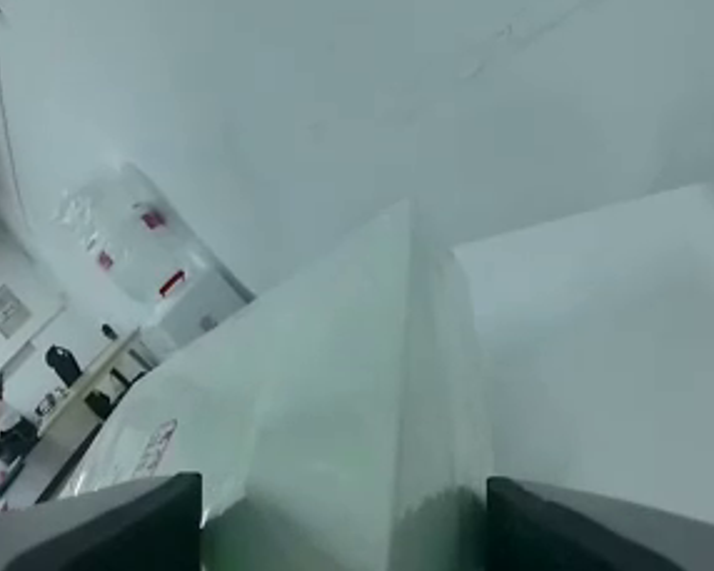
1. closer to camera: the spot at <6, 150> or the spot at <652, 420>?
the spot at <652, 420>
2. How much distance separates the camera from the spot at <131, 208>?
1.097 m
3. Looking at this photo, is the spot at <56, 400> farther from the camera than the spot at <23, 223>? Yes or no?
no
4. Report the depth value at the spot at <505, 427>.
0.225 m
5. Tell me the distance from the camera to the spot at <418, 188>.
0.654 m
